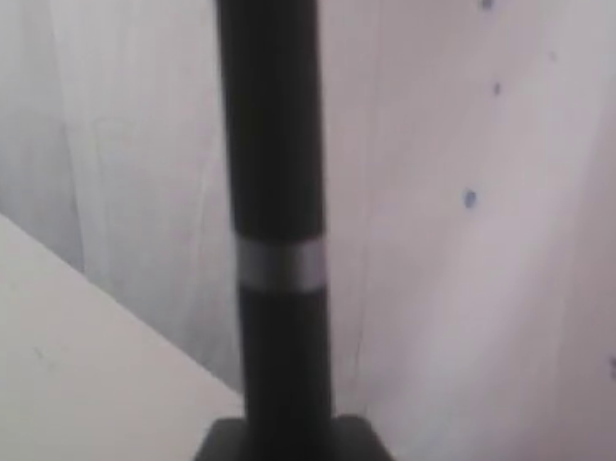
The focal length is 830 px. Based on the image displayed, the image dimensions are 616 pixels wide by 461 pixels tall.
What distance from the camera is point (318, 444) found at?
0.318ft

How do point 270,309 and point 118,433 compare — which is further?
point 118,433

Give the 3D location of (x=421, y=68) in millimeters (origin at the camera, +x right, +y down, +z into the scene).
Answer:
(62, -89, 466)

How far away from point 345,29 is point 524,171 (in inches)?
5.91

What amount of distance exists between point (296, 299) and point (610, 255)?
336 mm

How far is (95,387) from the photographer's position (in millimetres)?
528

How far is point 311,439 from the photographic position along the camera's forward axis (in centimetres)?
9.6

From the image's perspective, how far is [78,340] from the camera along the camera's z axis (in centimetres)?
57.3

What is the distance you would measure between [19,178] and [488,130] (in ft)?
2.276

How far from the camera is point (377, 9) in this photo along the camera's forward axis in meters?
0.482

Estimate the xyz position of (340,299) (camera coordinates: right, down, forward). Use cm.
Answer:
(2.2, 4.8, 57.1)

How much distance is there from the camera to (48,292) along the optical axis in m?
0.630

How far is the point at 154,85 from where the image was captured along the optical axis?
0.694 metres

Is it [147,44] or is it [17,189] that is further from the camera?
[17,189]

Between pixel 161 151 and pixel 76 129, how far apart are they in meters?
0.157

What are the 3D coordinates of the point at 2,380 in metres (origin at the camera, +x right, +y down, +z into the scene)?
(-0.198, 0.098, 0.532)

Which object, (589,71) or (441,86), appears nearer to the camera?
(589,71)

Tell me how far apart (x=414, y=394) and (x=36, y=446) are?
0.764 ft

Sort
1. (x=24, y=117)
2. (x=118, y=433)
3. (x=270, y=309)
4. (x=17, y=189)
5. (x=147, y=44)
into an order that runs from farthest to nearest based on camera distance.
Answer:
(x=17, y=189) → (x=24, y=117) → (x=147, y=44) → (x=118, y=433) → (x=270, y=309)

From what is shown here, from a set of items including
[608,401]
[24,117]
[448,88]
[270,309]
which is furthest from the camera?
[24,117]

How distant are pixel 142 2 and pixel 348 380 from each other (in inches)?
13.50

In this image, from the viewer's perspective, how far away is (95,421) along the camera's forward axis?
498mm

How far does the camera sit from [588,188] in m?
0.395
